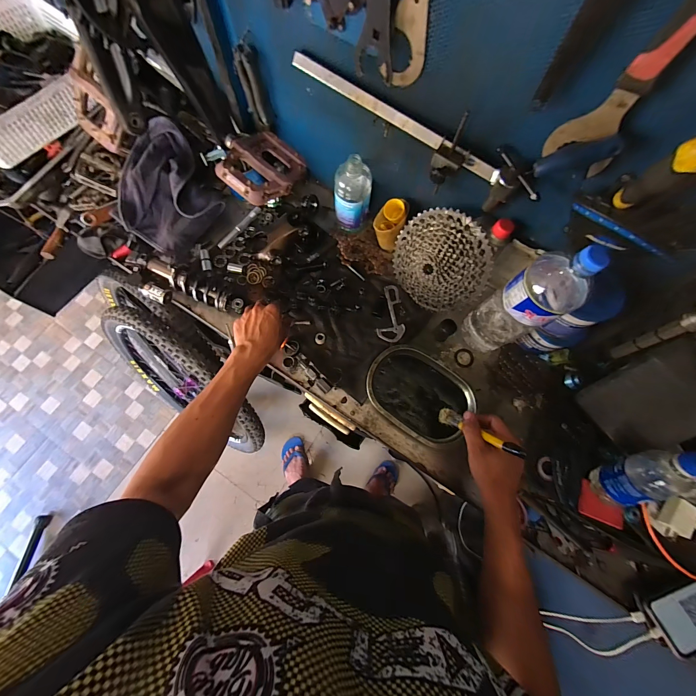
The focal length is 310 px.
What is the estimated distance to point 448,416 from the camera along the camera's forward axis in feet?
1.781

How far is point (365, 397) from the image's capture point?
1.992 ft

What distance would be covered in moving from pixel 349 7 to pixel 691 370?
0.690 meters

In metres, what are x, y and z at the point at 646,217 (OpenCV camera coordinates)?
(0.359, -0.157, 0.369)

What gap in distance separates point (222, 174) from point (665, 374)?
0.715 meters

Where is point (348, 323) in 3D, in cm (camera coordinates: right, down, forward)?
(0.1, -5.1, 64.5)

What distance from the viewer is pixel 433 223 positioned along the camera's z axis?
568mm

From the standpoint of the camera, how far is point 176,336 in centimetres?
85.6

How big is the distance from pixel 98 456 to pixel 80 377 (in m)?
0.377

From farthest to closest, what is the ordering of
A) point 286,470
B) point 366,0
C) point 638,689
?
point 286,470
point 638,689
point 366,0

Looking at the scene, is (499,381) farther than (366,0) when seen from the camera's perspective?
Yes

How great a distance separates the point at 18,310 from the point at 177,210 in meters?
1.507

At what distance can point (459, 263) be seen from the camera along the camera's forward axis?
22.04 inches

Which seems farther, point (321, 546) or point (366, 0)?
point (366, 0)

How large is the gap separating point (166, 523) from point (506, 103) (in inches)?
25.78

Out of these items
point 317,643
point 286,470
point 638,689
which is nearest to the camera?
point 317,643

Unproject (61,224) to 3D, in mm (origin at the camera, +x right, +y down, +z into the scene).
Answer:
(-626, -269, 670)

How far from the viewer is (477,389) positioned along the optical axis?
0.638 m

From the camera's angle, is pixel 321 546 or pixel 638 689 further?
pixel 638 689

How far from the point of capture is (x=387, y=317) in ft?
2.150

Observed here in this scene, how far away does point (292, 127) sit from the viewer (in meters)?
0.651

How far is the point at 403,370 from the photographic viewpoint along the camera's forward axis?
627mm

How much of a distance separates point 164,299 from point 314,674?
62.4cm
